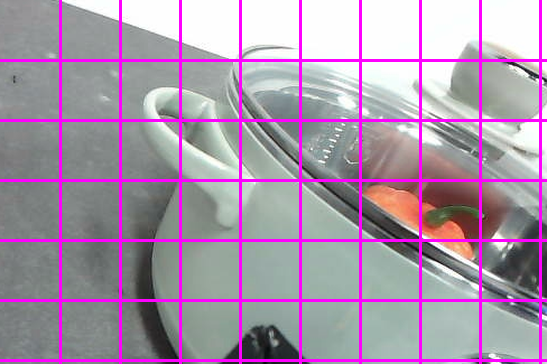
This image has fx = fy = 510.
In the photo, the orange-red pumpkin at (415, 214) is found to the right of the gripper.
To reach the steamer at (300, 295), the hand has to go right.
